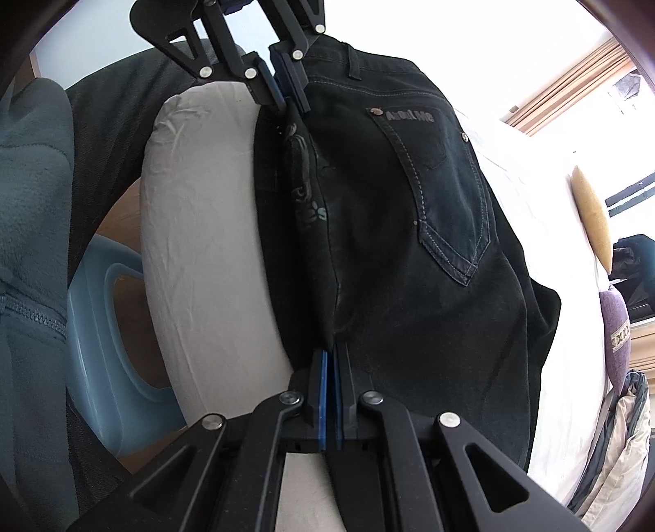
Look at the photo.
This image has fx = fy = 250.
1. Which one's nearer, the spot at column 301, row 456 or the spot at column 190, row 225?
the spot at column 301, row 456
2. Determine whether the spot at column 304, row 285 is positioned at a distance of less than 320 millimetres from the camera. Write 1 for yes and 0 for no.
1
3. Could you estimate how far the spot at column 184, row 345 is from the camera? No need to be exact. Write numbers in words.
one hundred twenty-five millimetres
4. Which sits in front relative to the camera, the spot at column 439, row 208 or the spot at column 312, row 219?
the spot at column 312, row 219
5. What's the z-distance of the spot at column 405, row 210 from the camera? No need to be exact. Write numbers in words.
one hundred fifty-four millimetres
6. How far are the spot at column 439, row 208 and the spot at column 184, row 345 from each other? No need to be exact. Write numbers in words.
one hundred ninety-one millimetres
7. Based on this photo, what's the distance between the spot at column 312, row 219 and the spot at column 304, row 285? No need to be exact. Write numbers in words.
thirty-five millimetres
8. Next, the distance between the spot at column 190, row 225 and the spot at column 301, row 456. No need to be exact. Write numbers in words.
one hundred forty-nine millimetres
